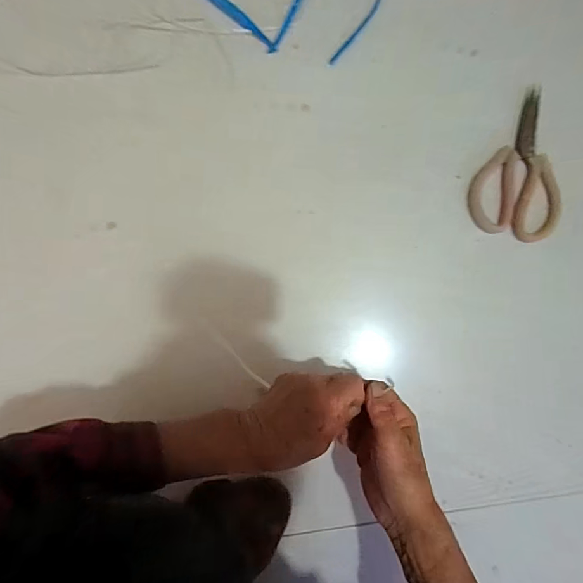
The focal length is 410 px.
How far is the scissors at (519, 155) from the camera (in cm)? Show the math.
Edge pixels: (526, 93), (553, 231)
Actual size parallel to the image plane ≈ 17.3 cm
Size in pixels = √((553 − 526)² + (231 − 93)²) = 141 px
Distance from the camera = focal length × actual size / size in pixels = 410 × 17.3 / 141 = 50.3 cm
